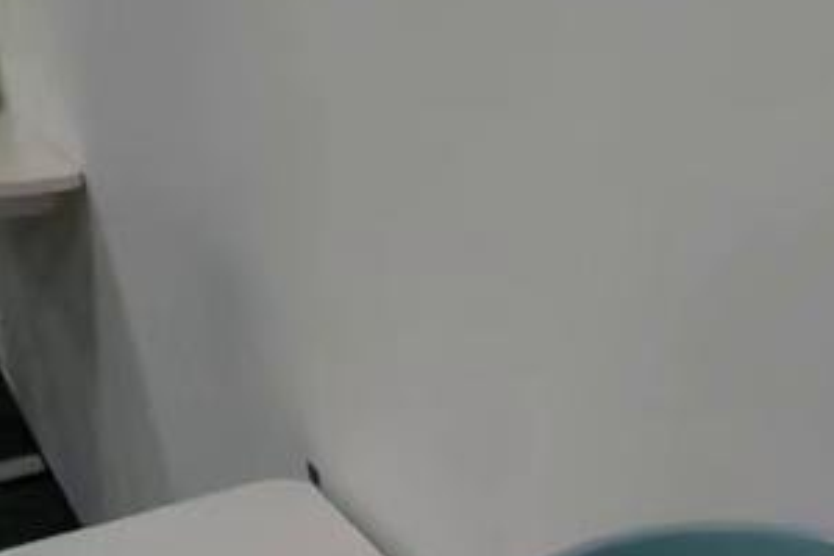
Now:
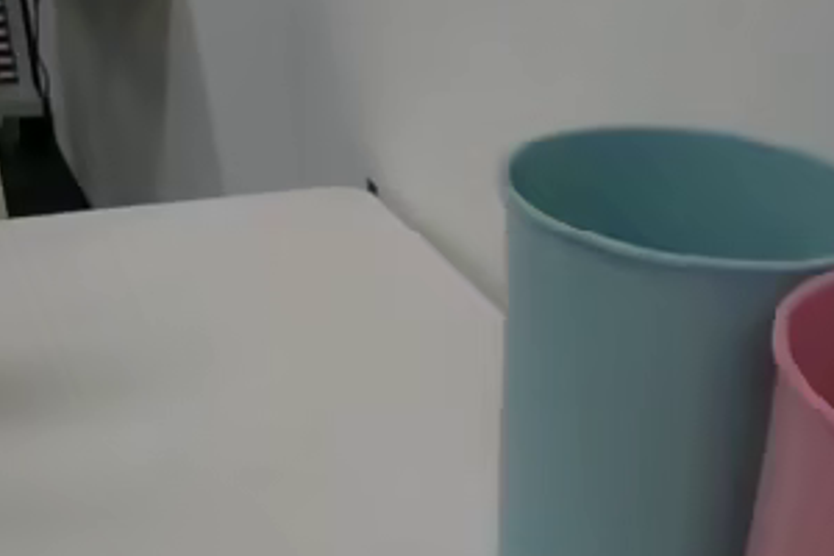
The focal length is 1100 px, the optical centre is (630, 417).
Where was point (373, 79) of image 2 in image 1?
[304, 358]
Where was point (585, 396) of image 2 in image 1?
out of view
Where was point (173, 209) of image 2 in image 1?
[78, 537]
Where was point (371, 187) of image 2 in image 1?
[311, 474]
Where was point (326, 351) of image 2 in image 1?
out of view
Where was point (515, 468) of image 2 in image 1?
out of view
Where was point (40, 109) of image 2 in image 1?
out of view
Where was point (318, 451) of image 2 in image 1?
out of view
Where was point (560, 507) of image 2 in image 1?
out of view
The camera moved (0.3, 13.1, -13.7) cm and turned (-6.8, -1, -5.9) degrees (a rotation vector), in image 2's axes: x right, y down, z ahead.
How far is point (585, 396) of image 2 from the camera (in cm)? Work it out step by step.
Match in image 1: out of view, so can't triangulate
Depth by eye ≈ 41.6 cm
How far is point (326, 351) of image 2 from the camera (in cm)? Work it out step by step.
Match in image 1: out of view, so can't triangulate
Depth by eye ≈ 74.4 cm
